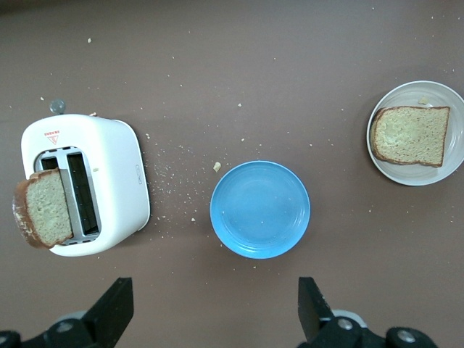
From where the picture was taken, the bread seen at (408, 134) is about 0.532 metres away.
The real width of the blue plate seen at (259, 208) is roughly 0.197 metres.
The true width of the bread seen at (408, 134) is 0.143 metres.
